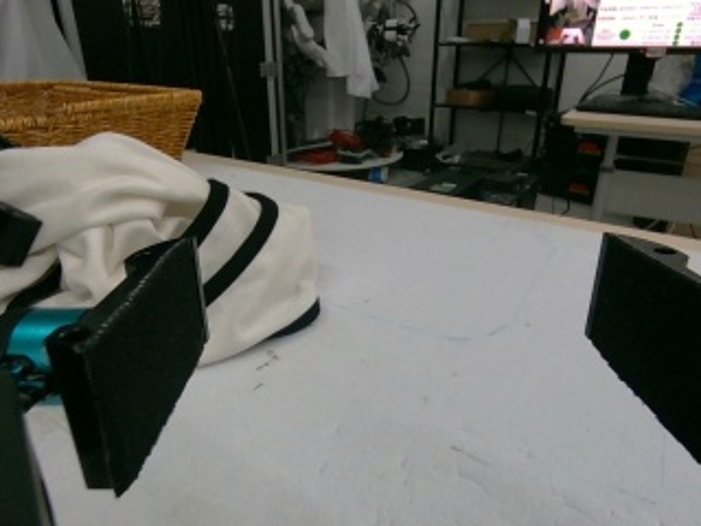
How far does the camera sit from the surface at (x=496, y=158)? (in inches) Around 117.6 inches.
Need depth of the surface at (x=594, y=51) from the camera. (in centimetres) Around 143.1 centimetres.
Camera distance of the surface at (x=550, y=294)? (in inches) Around 10.9 inches.
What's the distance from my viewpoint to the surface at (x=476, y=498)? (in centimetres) Around 15.3 centimetres.
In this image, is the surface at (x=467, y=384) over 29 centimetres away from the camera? No.
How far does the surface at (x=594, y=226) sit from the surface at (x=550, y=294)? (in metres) Around 0.181 metres.
